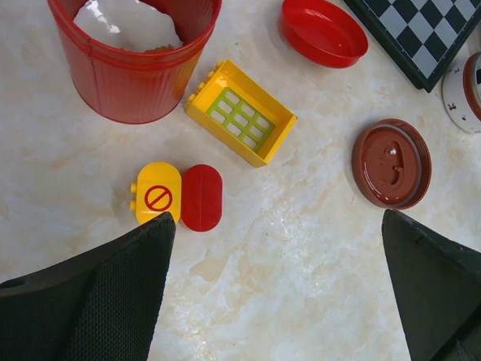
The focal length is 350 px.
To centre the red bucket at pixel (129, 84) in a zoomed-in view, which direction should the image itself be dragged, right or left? right
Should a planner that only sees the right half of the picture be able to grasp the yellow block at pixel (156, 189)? no
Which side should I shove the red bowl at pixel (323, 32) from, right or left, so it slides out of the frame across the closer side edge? left
